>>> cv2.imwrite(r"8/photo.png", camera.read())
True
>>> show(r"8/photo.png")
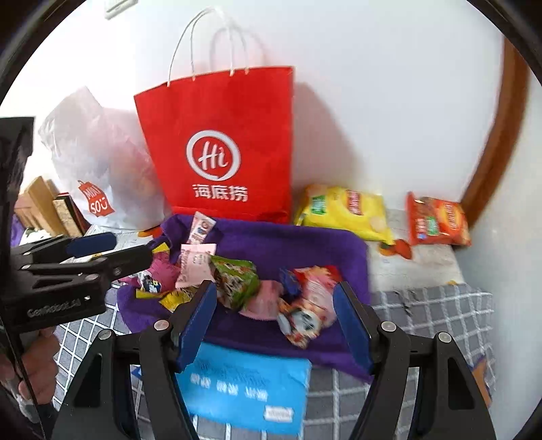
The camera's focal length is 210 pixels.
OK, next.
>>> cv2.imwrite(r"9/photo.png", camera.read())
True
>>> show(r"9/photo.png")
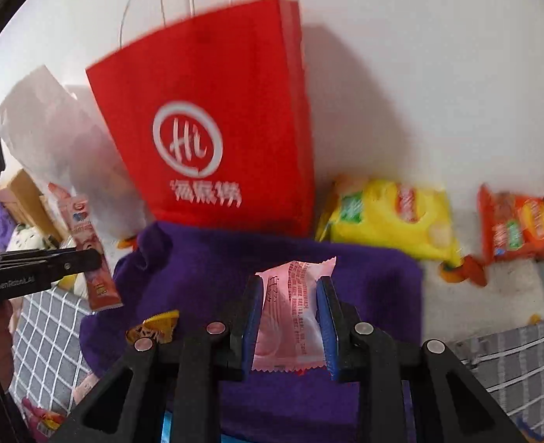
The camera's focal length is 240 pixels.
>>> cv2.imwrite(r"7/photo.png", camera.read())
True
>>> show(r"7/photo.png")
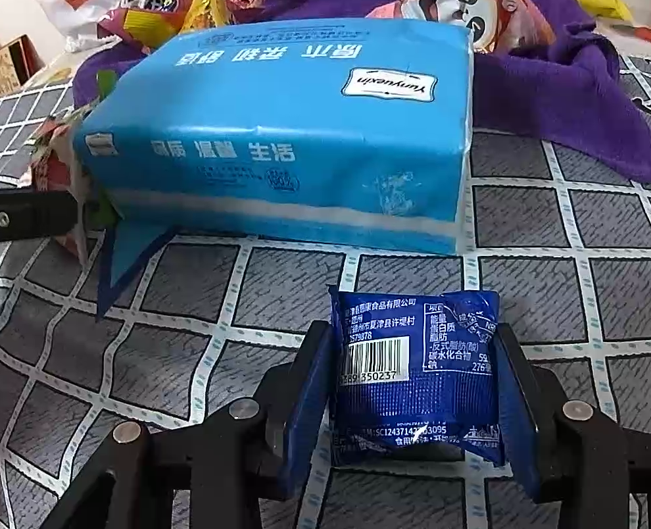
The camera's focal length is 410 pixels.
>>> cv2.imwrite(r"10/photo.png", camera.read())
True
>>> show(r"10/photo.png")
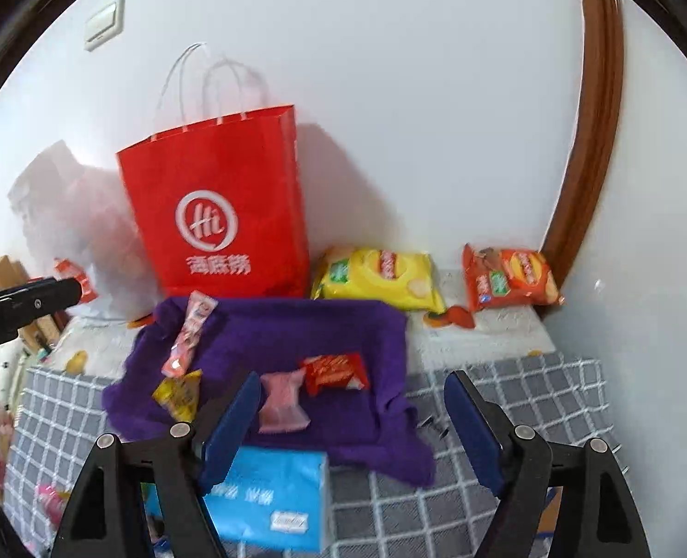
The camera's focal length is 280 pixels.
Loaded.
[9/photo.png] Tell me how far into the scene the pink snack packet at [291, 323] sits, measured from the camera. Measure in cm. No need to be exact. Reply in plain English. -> Its depth is about 11 cm.
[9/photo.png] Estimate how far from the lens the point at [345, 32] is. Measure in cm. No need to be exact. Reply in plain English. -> Around 19 cm.
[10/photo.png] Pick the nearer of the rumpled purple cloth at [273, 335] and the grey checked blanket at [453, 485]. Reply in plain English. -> Should be the grey checked blanket.
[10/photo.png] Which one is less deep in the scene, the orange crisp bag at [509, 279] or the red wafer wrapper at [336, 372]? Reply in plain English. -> Going with the red wafer wrapper.
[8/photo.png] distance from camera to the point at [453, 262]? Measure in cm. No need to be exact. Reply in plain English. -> That's 33 cm.
